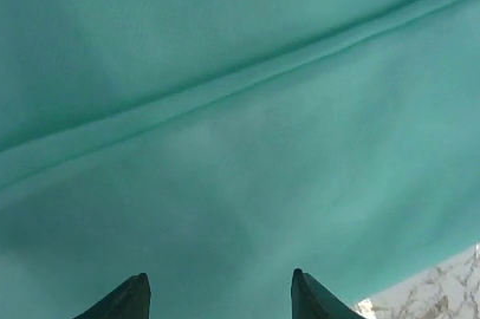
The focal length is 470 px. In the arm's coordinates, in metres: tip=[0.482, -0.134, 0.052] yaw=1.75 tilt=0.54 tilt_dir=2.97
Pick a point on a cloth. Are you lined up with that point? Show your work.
Cloth: pixel (209, 118)
Where the gripper would land: (199, 239)
Gap right in the image ≈ 0.005 m
Gap up in the image ≈ 0.048 m
Image right, in the arm's axes = (cos(yaw), sin(yaw)) = (cos(1.75), sin(1.75)) = (-0.178, 0.984)
Image up, in the arm's axes = (-sin(yaw), cos(yaw)) = (-0.984, -0.178)
Move = gap right × image right + gap up × image up = 0.005 × (-0.178, 0.984) + 0.048 × (-0.984, -0.178) = (-0.048, -0.004) m
Target = tip + move = (0.482, -0.134) + (-0.048, -0.004) = (0.434, -0.138) m
Length of the move = √((-0.048)² + (-0.004)²) = 0.048 m
Lined up (within 0.02 m)? 0.048 ≥ 0.02, so no
